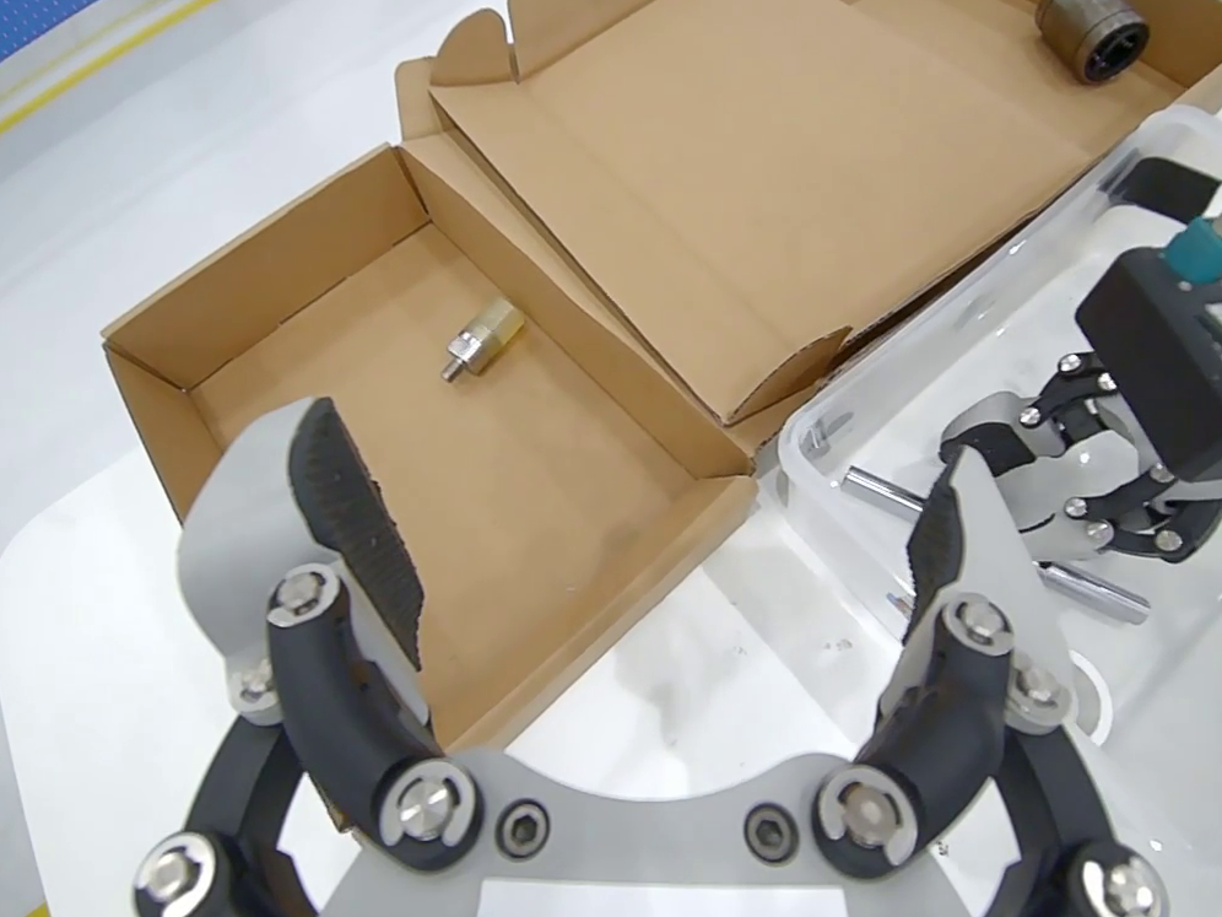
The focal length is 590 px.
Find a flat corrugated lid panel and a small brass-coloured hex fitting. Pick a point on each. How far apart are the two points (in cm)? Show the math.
Flat corrugated lid panel: at (740, 163), depth ~ 35.3 cm
Small brass-coloured hex fitting: at (477, 339), depth ~ 35.2 cm
Offset in the image plane ~ 19.0 cm
Depth offset = 35.3 - 35.2 = 0.1 cm
Straight-line distance = sqrt(offset in the image plane**2 + depth offset**2) = sqrt(19.0**2 + 0.1**2) = 19.0 cm
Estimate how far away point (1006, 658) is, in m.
0.08
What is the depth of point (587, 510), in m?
0.32
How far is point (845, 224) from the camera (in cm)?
32.4
